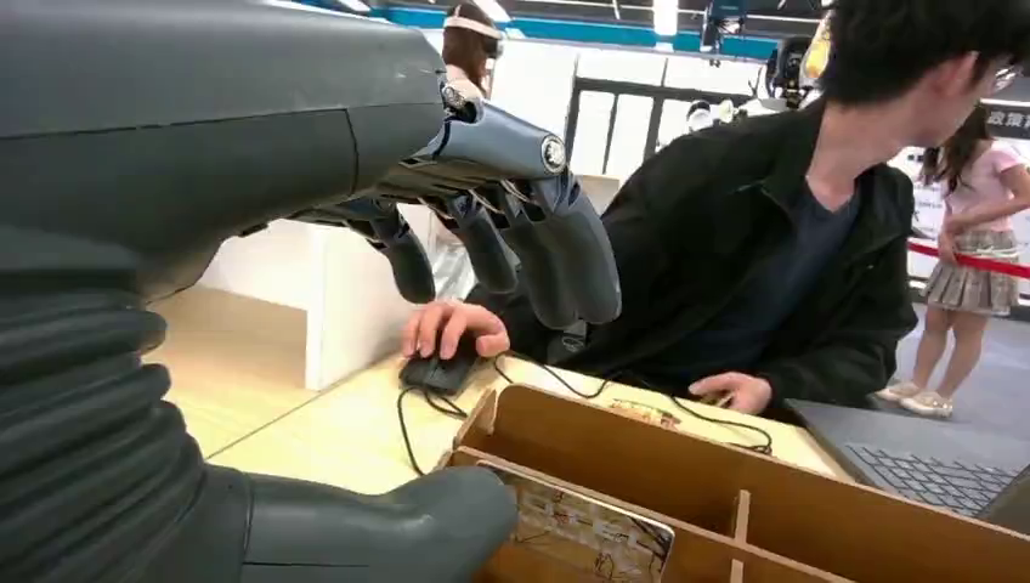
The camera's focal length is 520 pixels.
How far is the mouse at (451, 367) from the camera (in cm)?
51.3
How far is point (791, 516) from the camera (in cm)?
17.4
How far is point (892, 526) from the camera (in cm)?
16.4
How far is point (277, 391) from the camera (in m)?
0.448
